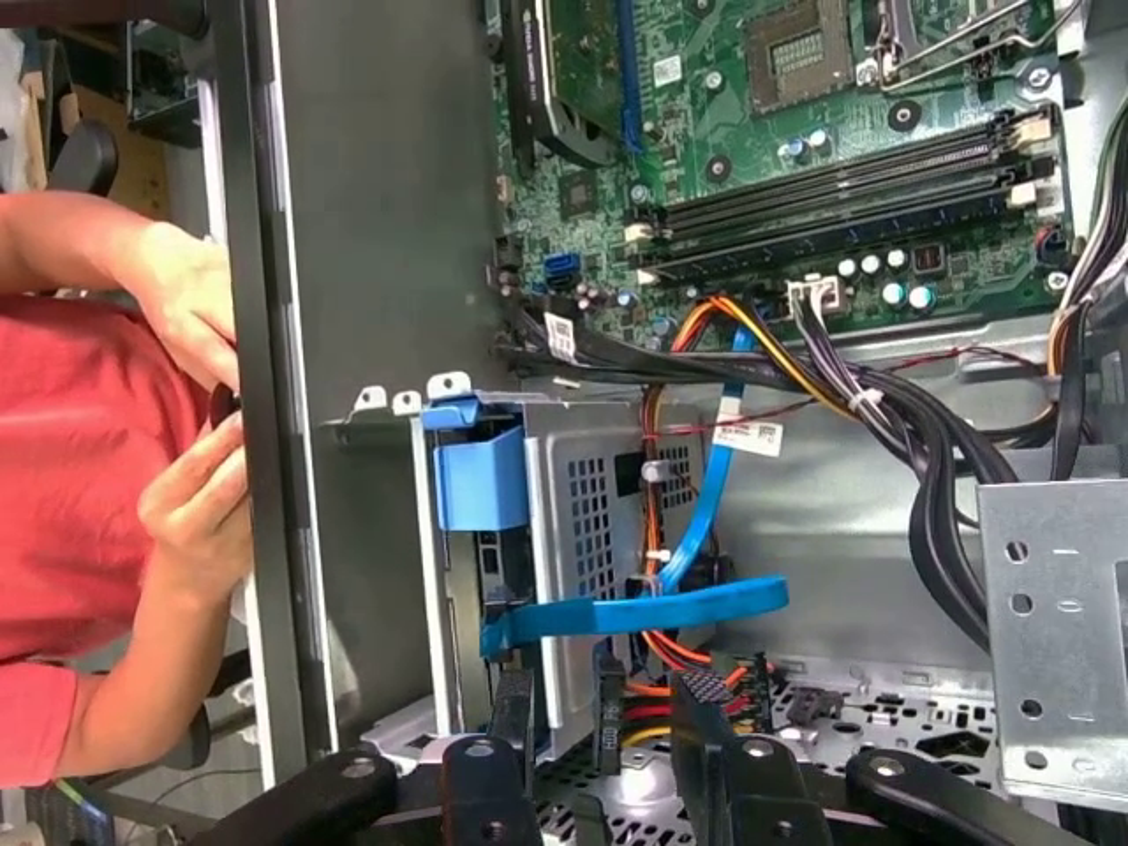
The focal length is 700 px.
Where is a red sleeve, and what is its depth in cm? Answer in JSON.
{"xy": [37, 691], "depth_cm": 59.2}
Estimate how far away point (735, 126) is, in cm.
30.6
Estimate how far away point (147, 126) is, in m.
1.466
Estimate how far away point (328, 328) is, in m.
0.251
